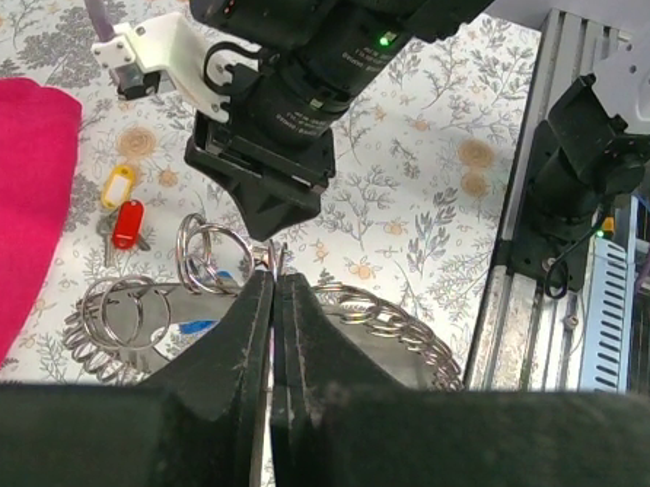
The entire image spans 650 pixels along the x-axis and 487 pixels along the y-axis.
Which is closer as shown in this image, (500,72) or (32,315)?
(32,315)

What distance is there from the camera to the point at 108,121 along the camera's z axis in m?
0.566

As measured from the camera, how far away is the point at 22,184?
1.622ft

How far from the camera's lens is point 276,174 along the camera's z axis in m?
0.367

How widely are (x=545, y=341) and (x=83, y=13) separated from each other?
61.0 centimetres

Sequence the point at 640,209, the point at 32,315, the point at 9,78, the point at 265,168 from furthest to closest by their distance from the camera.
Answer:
the point at 640,209, the point at 9,78, the point at 32,315, the point at 265,168

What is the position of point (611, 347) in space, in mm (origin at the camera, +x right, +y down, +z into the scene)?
(255, 92, 526)

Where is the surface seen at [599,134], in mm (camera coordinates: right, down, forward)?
(222, -88, 467)

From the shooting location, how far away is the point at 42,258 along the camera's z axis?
0.477m

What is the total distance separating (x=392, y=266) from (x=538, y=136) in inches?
9.06

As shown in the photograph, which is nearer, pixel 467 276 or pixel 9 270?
pixel 9 270

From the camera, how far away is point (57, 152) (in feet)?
1.689

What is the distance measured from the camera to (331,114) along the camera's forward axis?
342 millimetres

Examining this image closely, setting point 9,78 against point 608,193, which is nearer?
point 608,193

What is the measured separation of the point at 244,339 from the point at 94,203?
1.550 ft

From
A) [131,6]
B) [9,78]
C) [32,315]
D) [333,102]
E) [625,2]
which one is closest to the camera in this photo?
[333,102]

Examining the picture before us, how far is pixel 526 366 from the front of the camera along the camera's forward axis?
1.659 ft

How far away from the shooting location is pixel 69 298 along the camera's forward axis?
0.472m

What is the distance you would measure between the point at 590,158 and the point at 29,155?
0.495 meters

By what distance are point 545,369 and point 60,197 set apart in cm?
45.9

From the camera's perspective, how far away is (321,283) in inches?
20.14

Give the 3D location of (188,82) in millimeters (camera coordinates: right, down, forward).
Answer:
(-80, -94, 322)

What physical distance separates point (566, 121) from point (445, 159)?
0.445ft
